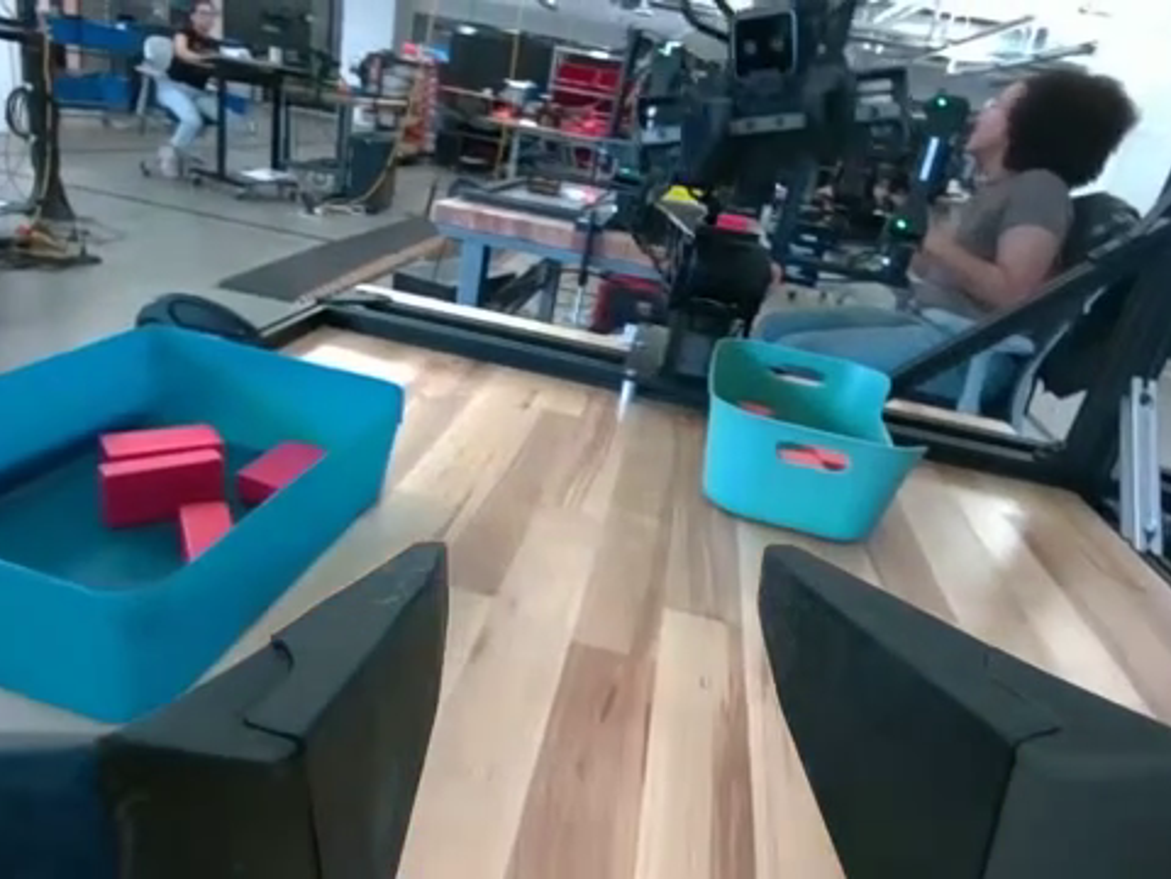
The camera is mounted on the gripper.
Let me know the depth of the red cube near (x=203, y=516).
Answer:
40.4cm from the camera.
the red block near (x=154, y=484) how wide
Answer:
3.3cm or so.
